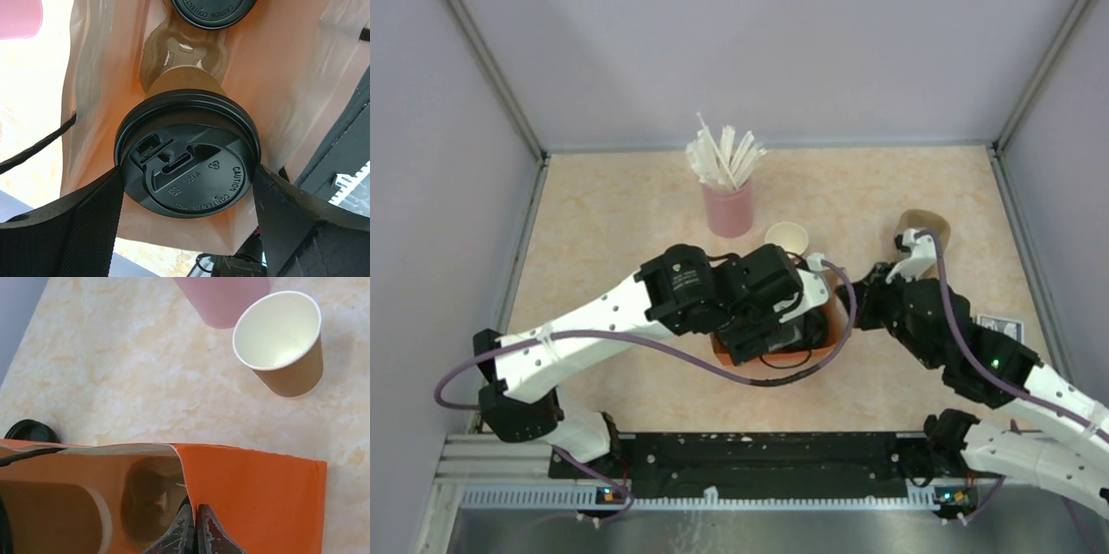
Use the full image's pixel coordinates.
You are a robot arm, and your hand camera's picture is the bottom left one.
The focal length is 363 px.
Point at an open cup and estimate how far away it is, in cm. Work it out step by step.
Position in the image: (279, 339)
Edge pixels: (275, 293), (279, 394)
Apparent size = sqrt((279 - 275)**2 + (394 - 293)**2) = 101 px
True size ~ 10.2 cm
Distance = focal length * true size / apparent size = 363 * 10.2 / 101 = 36.7 cm
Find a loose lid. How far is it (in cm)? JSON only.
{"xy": [30, 431], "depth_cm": 57.4}
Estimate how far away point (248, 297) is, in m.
0.46
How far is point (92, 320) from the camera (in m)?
0.64
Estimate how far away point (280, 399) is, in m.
0.43
